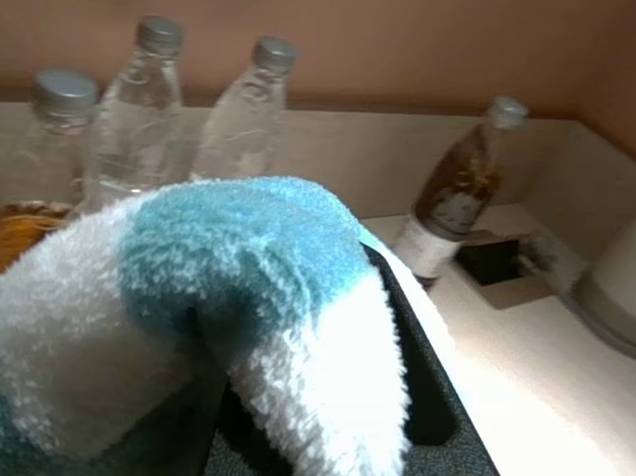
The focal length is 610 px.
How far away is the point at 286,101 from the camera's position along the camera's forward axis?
1.967 ft

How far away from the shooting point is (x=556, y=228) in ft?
3.118

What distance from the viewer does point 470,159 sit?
0.589 m

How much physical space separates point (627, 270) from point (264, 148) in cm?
47.2

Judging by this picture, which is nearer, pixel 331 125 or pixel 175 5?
pixel 175 5

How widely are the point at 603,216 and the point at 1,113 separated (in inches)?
30.97

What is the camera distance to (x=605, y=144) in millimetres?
887

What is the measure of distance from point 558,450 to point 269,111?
409mm

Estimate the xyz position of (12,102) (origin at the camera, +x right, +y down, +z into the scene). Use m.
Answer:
(-0.220, -0.098, 0.429)

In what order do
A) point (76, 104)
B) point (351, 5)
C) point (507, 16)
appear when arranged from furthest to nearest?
point (507, 16), point (351, 5), point (76, 104)

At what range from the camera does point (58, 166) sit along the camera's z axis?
33.5cm

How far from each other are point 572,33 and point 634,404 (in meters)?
0.448

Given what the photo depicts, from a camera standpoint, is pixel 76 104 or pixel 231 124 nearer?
pixel 76 104

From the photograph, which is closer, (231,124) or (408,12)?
(231,124)

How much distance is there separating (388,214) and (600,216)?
0.325 metres

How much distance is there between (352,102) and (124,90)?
0.939ft

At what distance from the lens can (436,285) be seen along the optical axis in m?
0.722

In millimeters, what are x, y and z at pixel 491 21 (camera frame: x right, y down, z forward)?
(184, -232, 690)

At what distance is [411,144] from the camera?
2.385 ft

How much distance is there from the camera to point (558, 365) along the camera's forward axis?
685 mm

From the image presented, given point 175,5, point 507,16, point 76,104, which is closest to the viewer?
point 76,104

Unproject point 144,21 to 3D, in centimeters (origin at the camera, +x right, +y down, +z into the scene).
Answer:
(-11.8, -14.6, 41.4)

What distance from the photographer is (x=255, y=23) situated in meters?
0.522
